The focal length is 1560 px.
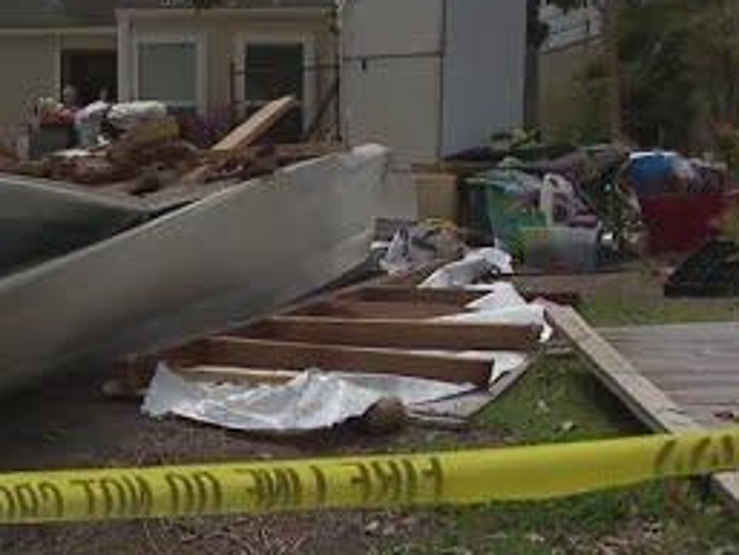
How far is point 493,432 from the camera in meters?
6.05

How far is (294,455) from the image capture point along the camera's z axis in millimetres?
5655

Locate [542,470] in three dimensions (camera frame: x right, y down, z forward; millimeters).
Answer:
(285, 321, 2707)

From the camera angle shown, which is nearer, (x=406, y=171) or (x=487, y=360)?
(x=487, y=360)

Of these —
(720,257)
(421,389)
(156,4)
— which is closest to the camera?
(421,389)

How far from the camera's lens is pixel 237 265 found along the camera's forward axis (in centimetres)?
706

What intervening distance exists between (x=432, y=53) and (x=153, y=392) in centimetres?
786

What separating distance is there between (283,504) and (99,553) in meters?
2.03

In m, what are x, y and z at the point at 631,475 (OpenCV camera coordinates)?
(0.43, 0.33, 2.69)

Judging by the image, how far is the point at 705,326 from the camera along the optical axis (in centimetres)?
844

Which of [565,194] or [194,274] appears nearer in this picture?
[194,274]

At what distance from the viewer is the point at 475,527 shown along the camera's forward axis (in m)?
4.82

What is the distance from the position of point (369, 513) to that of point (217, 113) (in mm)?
19099

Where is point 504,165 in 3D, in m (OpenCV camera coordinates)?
(1.05, -0.89, 12.42)

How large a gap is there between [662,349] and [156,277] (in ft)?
8.68

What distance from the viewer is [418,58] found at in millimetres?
13672

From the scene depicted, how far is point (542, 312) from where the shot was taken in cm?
790

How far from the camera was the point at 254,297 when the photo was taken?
24.3 feet

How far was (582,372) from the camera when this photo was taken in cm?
707

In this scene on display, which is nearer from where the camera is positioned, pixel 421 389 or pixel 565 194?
pixel 421 389

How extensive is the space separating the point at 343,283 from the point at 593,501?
3.85 metres

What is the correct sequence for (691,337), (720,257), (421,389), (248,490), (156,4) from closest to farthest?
(248,490)
(421,389)
(691,337)
(720,257)
(156,4)

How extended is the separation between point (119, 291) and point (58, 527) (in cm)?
145
